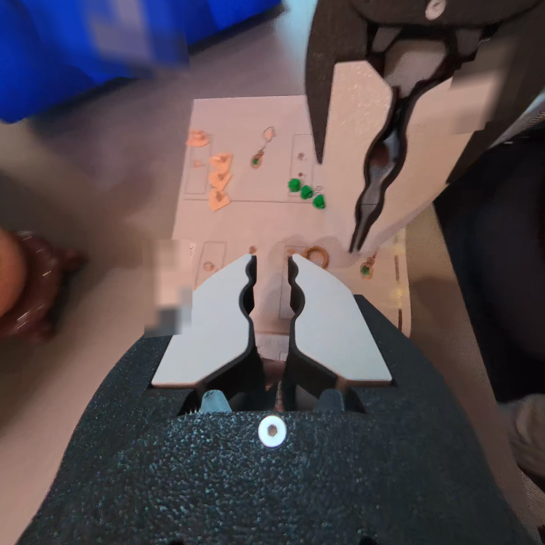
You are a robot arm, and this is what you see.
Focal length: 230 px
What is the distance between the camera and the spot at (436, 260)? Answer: 16.0 cm
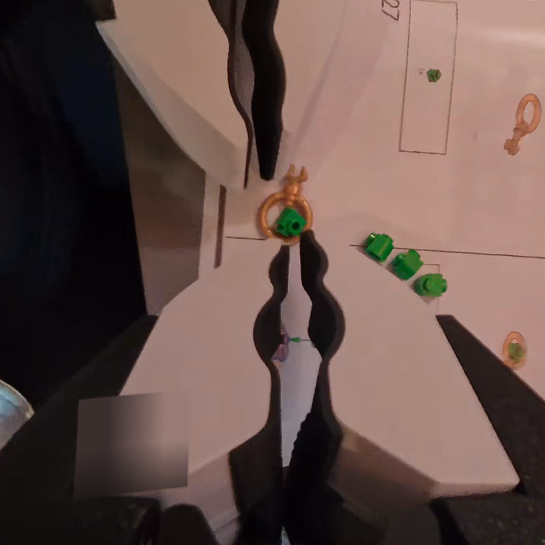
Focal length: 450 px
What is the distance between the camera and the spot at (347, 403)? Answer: 7.4 cm
